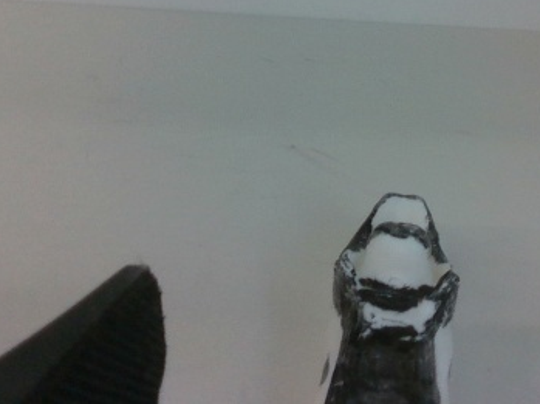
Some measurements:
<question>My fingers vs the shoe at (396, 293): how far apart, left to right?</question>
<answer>Right: 15 mm</answer>
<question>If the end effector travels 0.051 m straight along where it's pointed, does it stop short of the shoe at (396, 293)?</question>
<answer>Yes</answer>
